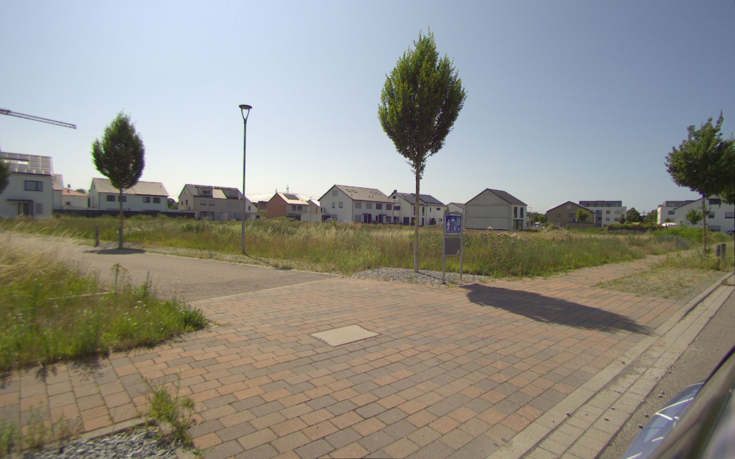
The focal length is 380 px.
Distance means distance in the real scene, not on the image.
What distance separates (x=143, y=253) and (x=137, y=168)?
5.83 m

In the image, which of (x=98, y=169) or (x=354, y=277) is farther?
(x=98, y=169)

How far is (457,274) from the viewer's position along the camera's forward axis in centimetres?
955

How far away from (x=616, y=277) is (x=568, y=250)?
9.30 ft

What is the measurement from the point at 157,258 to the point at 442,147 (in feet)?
31.5

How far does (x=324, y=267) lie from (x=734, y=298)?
31.1ft

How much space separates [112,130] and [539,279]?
722 inches

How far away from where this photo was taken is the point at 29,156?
177 feet

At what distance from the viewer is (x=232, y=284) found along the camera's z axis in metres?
7.70

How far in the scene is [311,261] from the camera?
12166mm

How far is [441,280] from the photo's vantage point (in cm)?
884

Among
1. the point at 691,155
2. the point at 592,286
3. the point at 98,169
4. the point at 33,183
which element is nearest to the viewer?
the point at 592,286

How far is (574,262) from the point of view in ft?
40.8

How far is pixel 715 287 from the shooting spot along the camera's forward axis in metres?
9.34

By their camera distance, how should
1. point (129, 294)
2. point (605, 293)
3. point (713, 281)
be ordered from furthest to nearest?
point (713, 281)
point (605, 293)
point (129, 294)

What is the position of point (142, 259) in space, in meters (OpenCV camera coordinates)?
(-6.98, 1.04, 12.07)

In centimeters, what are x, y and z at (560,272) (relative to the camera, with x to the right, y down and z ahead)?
(559, 129, 1073)

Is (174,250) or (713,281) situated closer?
(713,281)

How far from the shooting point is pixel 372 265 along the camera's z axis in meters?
11.2

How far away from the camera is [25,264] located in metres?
5.54

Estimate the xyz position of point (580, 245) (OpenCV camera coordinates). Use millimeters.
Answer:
(8386, 763, 14599)

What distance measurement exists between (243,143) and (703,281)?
15.1m

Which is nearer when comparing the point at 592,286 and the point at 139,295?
the point at 139,295
